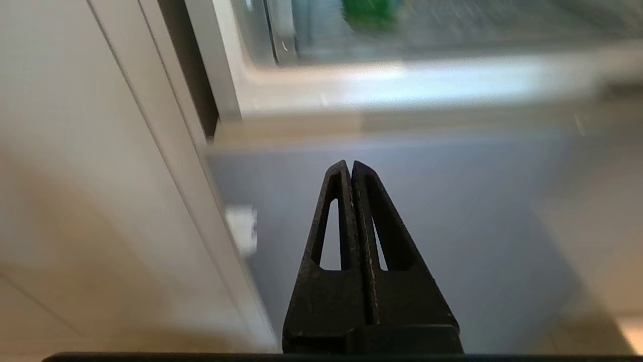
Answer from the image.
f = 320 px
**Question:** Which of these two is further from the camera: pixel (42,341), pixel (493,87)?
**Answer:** That would be pixel (42,341).

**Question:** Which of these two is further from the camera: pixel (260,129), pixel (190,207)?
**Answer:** That would be pixel (190,207).

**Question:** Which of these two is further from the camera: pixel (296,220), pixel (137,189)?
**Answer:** That would be pixel (137,189).

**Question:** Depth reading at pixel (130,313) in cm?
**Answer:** It's 79 centimeters away.

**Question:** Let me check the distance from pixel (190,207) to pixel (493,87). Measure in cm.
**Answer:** Around 47 centimeters, point to point.

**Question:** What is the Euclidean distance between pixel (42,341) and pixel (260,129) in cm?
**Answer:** My estimate is 108 centimeters.

